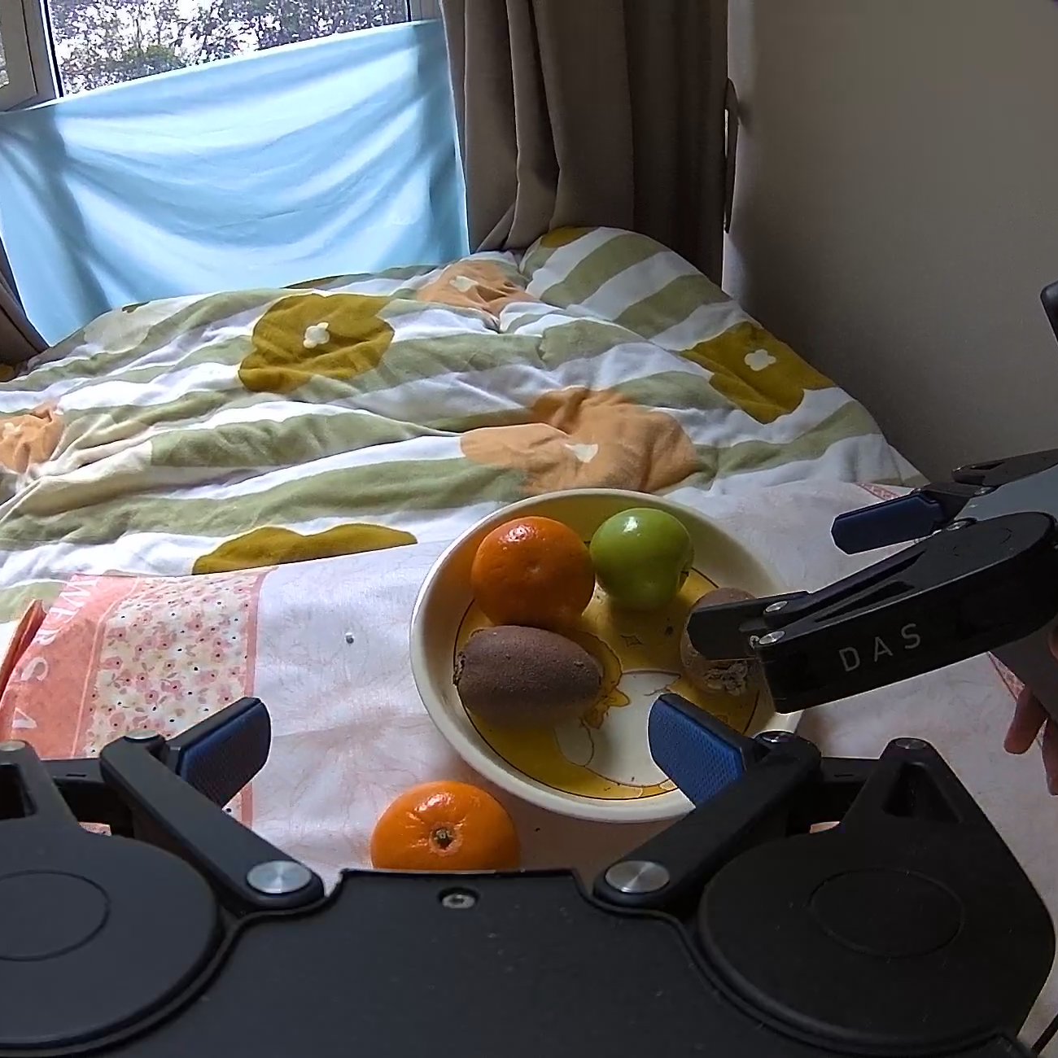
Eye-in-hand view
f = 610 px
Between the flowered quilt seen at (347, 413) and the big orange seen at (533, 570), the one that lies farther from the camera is the flowered quilt.
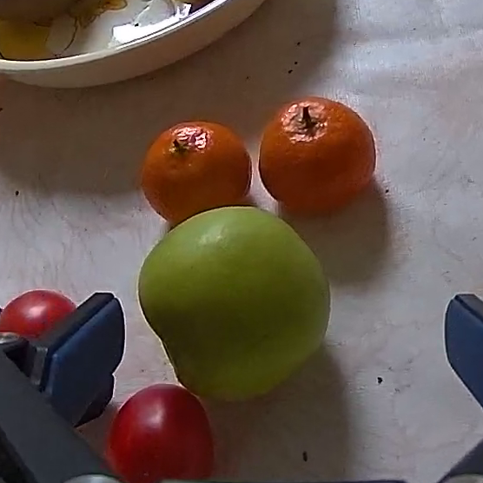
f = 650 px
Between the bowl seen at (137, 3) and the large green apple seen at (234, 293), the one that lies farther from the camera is the bowl.
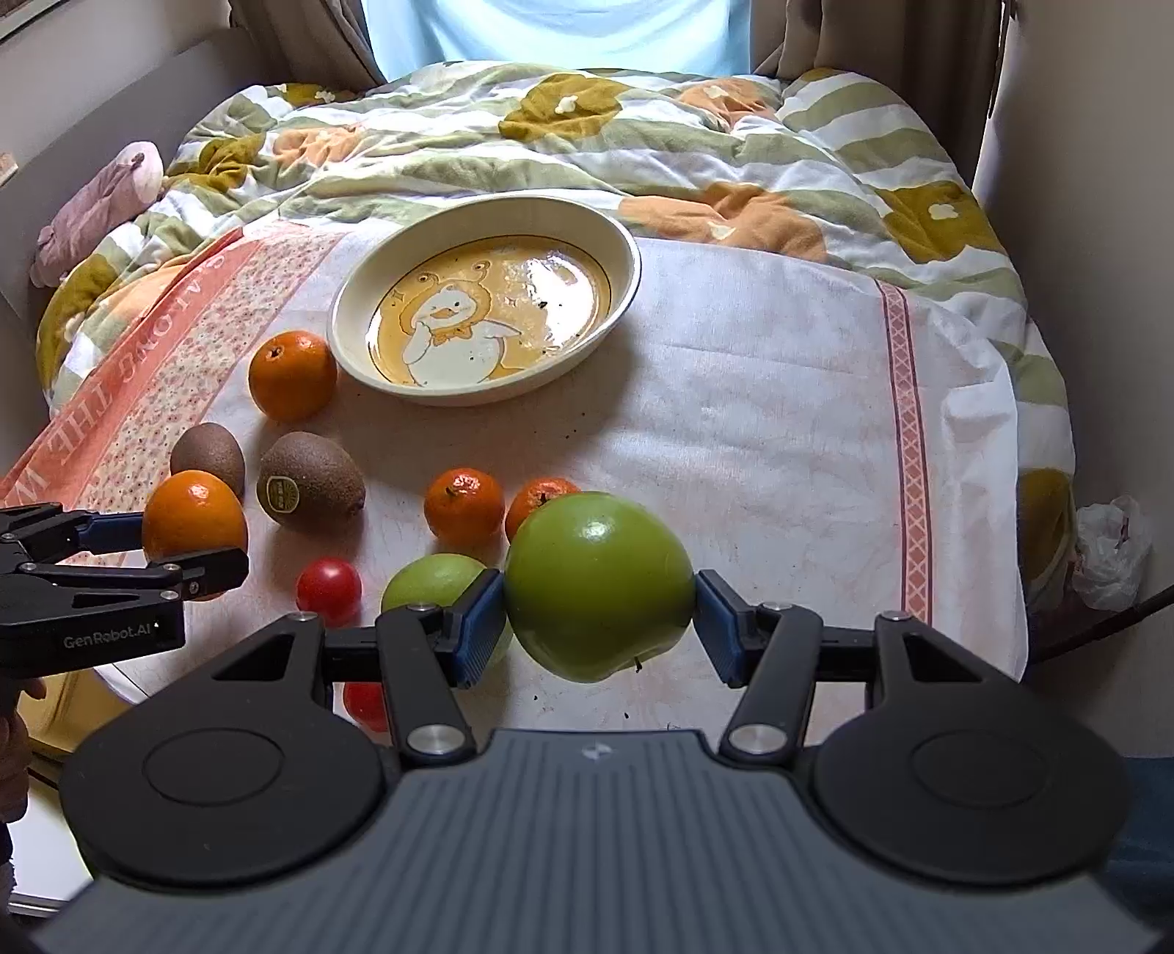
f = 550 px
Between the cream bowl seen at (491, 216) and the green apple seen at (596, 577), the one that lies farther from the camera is the cream bowl.
